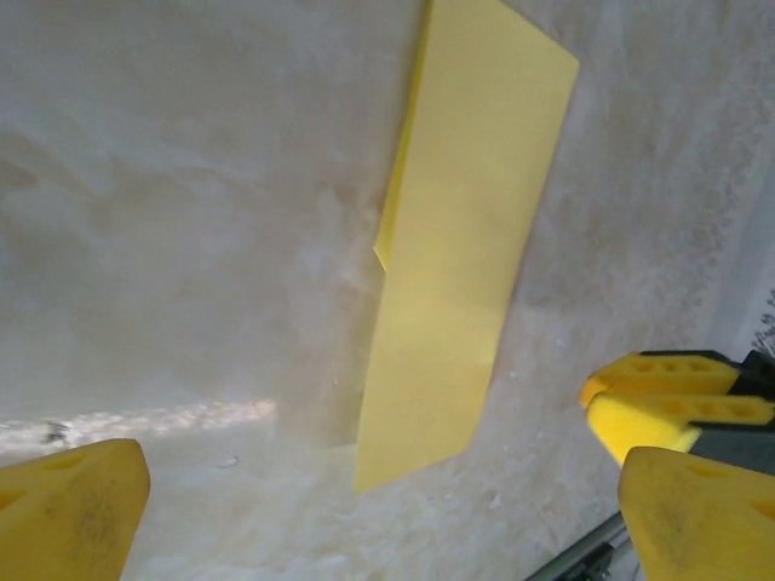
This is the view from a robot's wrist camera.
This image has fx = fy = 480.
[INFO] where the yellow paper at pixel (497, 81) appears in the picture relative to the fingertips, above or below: above
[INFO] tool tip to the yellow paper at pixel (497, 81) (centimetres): 17.5
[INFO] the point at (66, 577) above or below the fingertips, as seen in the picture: below
